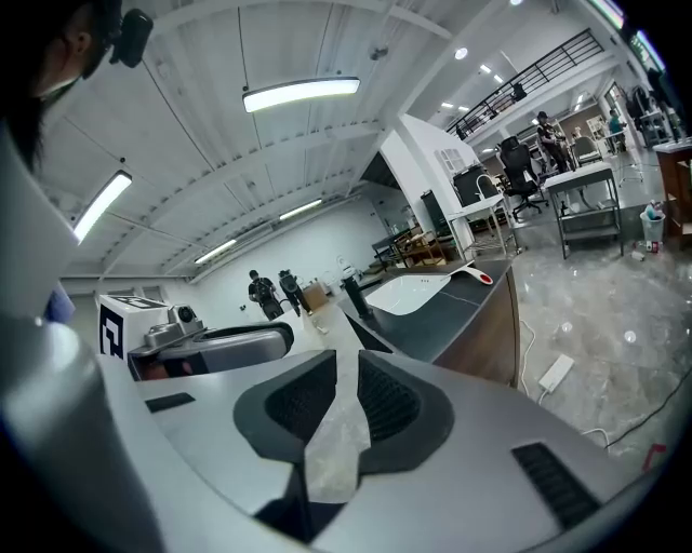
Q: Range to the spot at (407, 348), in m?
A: I'd estimate 0.370 m.
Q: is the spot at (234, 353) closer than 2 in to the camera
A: no
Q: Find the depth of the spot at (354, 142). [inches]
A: The depth is 109.1 in.
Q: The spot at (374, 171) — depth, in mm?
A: Close to 4028 mm.
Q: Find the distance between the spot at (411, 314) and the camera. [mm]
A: Its depth is about 503 mm.
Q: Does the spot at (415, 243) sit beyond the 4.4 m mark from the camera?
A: no
